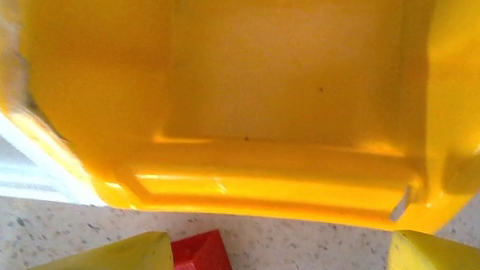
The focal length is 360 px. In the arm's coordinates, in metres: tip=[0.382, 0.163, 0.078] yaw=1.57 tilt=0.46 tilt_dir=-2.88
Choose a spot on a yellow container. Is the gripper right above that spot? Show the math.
Yellow container: at (323, 59)
Where the gripper would land: (289, 216)
Offset right in the picture ≈ 0.012 m
Offset up in the picture ≈ 0.058 m
Picture right, in the arm's axes = (cos(yaw), sin(yaw)) = (cos(1.57), sin(1.57)) = (0.001, 1.000)
Picture up, in the arm's axes = (-sin(yaw), cos(yaw)) = (-1.000, 0.001)
Move = offset right × picture right + offset up × picture up = 0.012 × (0.001, 1.000) + 0.058 × (-1.000, 0.001) = (-0.058, 0.012) m
Target = tip + move = (0.382, 0.163) + (-0.058, 0.012) = (0.324, 0.175) m
Length of the move = √((-0.058)² + 0.012²) = 0.059 m
Lined up (within 0.02 m)? 0.059 ≥ 0.02, so no
